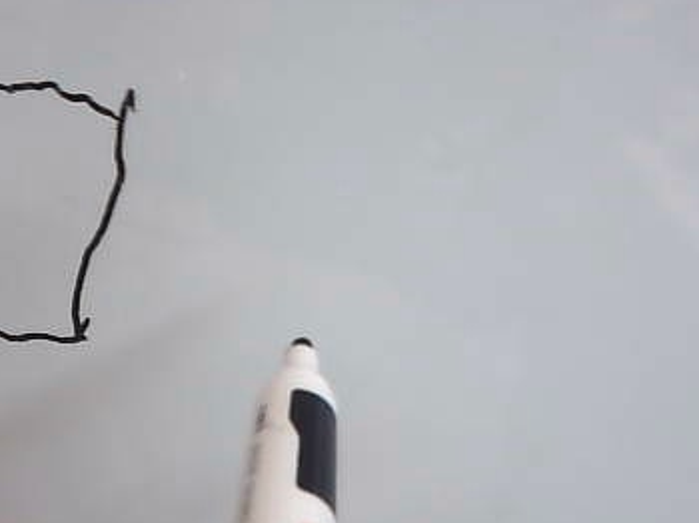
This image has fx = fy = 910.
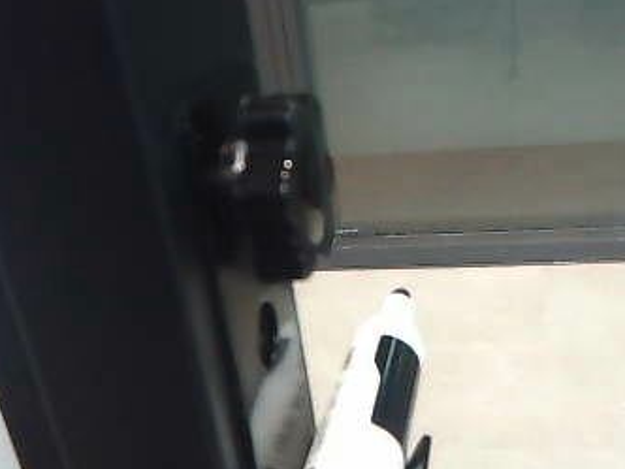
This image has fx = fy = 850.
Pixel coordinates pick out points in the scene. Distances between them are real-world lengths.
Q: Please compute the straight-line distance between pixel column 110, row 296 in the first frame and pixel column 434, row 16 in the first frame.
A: 13.4 cm.
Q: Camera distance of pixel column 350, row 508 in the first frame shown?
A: 30.2 cm.
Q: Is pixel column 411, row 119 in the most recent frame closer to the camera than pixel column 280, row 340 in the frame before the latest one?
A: No.
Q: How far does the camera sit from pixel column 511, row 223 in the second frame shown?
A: 185.0 cm.
